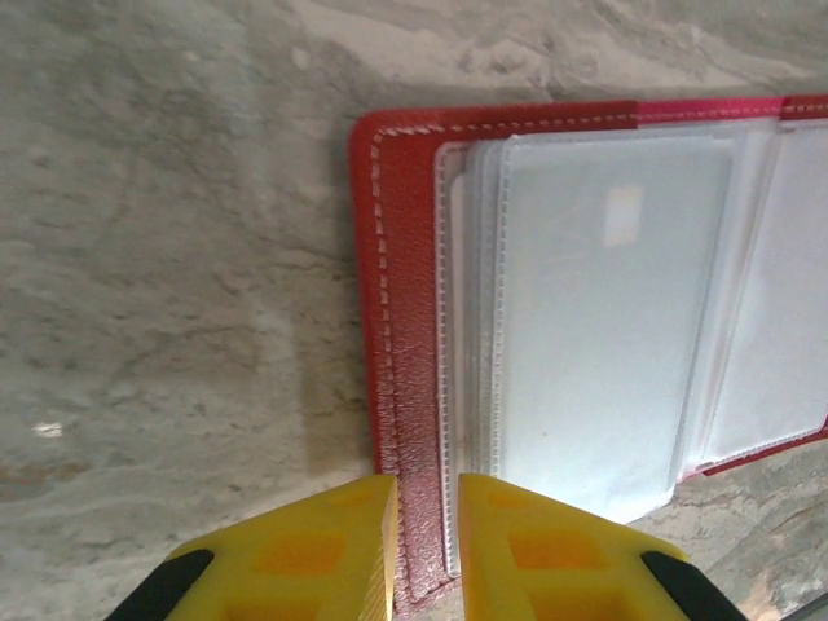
fingertips → the red cover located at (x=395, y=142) (m) ... 0.06
TCP correction for the wallet (m) ... right: 0.03; up: 0.04
forward gripper travel left to the wallet (m) ... 0.02
